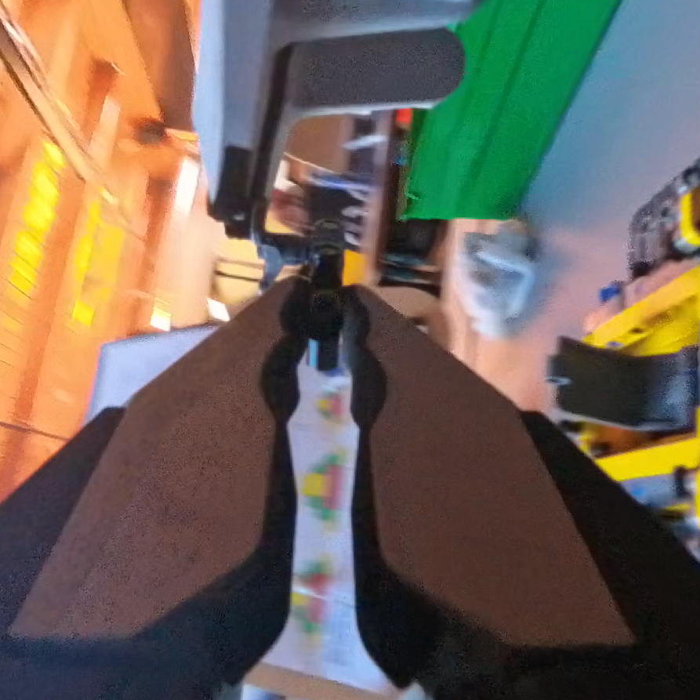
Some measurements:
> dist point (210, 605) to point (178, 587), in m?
About 0.004 m
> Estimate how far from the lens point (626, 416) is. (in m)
About 0.206 m
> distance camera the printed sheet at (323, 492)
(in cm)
About 52.4 cm
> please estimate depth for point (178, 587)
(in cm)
About 6.9 cm
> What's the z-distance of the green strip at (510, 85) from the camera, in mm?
About 466 mm
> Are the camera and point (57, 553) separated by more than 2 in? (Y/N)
Y
